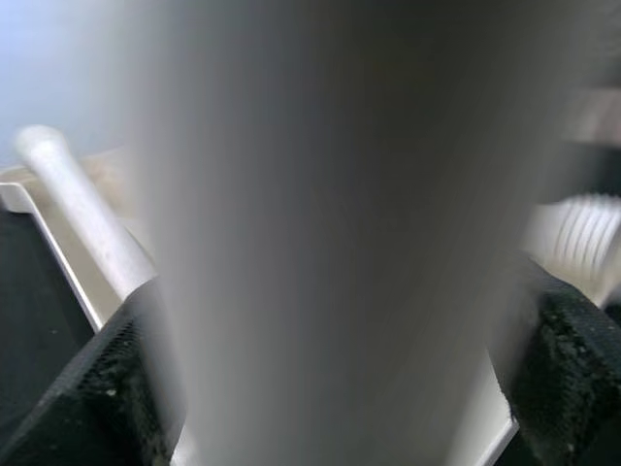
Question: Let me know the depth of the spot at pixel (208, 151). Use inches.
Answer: Around 3.1 in.

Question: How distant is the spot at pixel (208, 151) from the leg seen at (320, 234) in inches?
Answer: ~1.2 in

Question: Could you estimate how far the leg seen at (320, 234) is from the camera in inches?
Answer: Depth: 2.6 in.

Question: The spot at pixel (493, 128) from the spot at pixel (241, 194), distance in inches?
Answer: approx 2.0 in

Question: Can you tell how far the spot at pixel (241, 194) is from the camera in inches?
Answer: Estimated at 2.6 in.

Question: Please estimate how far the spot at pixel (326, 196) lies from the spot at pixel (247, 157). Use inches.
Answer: Straight line: 0.6 in.

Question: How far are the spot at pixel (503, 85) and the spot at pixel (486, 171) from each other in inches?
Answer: 0.7 in or so.

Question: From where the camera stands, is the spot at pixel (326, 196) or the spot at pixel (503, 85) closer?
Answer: The spot at pixel (326, 196) is the nearer one.

